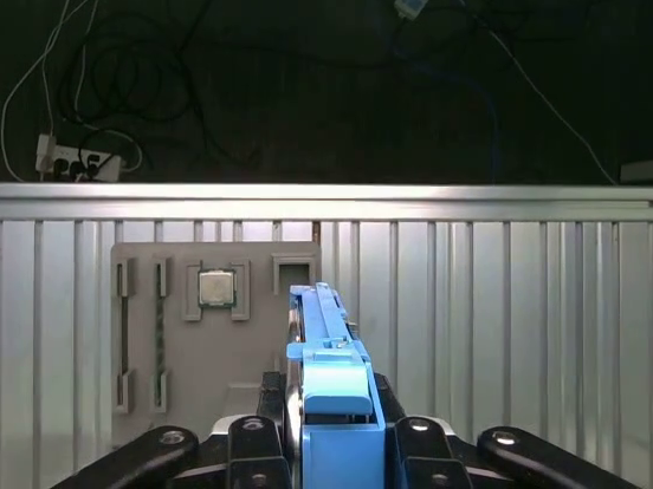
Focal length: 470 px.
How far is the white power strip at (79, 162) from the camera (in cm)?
127.2
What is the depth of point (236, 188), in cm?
47.6
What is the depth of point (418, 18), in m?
1.32
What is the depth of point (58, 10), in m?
1.30
